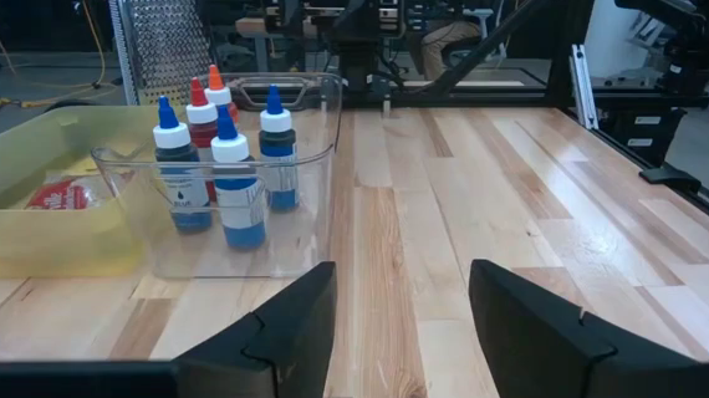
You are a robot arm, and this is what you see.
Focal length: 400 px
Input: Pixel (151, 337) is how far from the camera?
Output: 28.4 cm
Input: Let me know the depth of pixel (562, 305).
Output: 7.6 cm
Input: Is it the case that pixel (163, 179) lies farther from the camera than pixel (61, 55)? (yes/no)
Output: No
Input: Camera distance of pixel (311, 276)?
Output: 9.4 cm
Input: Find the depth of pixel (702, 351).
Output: 26.0 cm
